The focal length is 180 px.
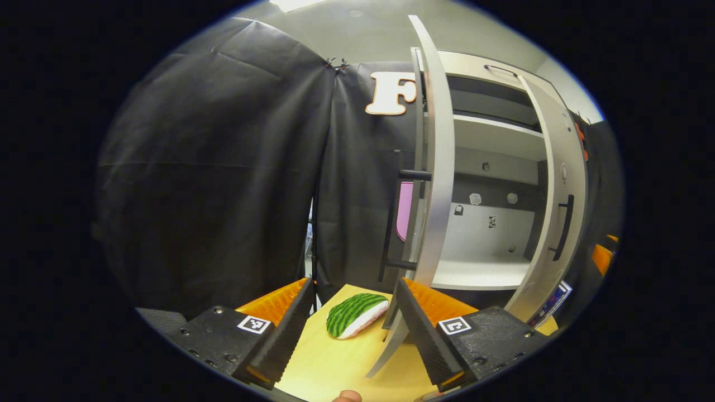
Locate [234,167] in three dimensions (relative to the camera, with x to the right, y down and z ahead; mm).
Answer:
(-300, -98, 353)

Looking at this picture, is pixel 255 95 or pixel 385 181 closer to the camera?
pixel 255 95

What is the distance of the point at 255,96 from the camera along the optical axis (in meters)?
0.362

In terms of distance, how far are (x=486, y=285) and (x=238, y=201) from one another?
2.110 ft

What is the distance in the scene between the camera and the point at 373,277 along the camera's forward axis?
0.743m

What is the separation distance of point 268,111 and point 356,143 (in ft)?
1.363

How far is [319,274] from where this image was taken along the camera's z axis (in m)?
0.746

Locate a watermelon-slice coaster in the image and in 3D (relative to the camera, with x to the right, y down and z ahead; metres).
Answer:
(358, 314), at (0.003, 0.374, 0.432)

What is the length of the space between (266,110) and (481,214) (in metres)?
0.788

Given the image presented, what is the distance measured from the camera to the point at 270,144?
1.462 ft

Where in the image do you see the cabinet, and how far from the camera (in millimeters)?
(486, 268), 400 millimeters

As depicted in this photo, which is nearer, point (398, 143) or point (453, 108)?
point (453, 108)

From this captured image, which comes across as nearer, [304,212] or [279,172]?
[279,172]

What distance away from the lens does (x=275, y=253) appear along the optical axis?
50.0 centimetres

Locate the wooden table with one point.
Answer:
(329,368)

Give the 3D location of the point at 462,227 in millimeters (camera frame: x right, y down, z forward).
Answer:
(362, 95, 537)

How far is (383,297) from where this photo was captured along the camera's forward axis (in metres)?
0.517

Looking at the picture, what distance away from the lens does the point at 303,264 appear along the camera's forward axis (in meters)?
0.701

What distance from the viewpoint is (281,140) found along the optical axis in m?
0.483

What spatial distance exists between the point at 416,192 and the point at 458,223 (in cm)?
31.5
